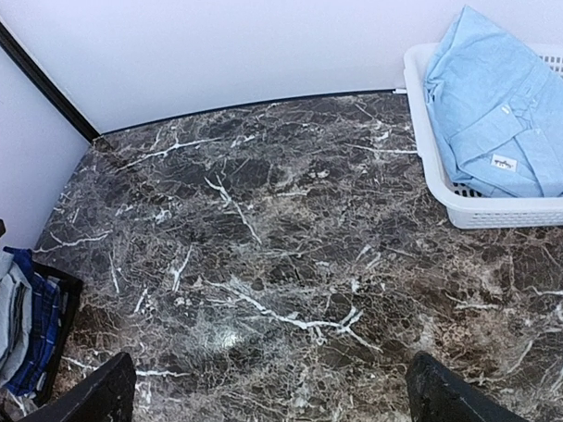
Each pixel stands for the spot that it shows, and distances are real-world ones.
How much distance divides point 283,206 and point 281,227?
31 mm

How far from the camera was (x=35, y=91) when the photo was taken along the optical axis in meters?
0.607

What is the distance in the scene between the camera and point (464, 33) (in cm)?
30.9

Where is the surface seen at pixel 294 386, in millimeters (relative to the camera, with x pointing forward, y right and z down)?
(292, 15, 180)

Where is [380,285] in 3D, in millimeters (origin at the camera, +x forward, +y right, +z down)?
(324, 106, 80)

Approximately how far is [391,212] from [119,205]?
47.0 centimetres

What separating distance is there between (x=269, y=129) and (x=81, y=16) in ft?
1.494

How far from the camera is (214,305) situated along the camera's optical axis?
37.2 centimetres

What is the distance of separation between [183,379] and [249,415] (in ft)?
0.308

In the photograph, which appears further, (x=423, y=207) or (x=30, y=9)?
(x=30, y=9)

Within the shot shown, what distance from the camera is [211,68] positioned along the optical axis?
547mm

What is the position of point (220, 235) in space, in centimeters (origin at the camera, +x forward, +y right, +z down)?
(42.8, -8.3, 3.4)

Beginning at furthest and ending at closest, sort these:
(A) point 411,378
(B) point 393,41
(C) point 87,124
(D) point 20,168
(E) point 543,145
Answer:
(C) point 87,124
(D) point 20,168
(B) point 393,41
(E) point 543,145
(A) point 411,378

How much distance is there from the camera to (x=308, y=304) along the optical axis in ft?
1.109

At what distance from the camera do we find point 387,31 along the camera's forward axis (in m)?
0.415

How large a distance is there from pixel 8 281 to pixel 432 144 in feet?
1.917

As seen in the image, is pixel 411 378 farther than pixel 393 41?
No

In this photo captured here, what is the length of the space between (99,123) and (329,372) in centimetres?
82.5

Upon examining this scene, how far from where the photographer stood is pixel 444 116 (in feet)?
1.201

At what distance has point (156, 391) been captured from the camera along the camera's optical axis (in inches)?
12.90

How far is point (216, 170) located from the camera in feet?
1.650

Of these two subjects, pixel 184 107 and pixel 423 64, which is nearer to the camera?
pixel 423 64

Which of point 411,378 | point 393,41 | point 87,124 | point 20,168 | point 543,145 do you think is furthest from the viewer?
point 87,124
